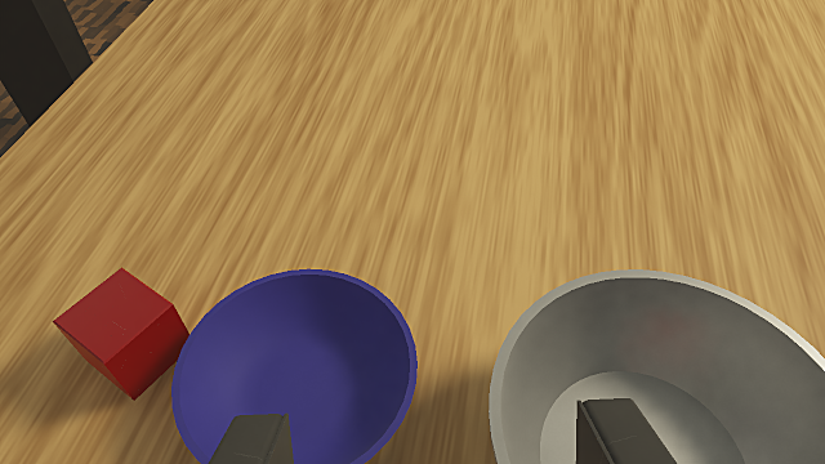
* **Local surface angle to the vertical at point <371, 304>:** 29 degrees
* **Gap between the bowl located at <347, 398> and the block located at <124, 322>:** 1.1 centimetres
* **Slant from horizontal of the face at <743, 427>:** 50 degrees
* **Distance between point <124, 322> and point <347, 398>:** 9.7 centimetres
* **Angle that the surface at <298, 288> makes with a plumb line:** 30 degrees
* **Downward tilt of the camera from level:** 49 degrees
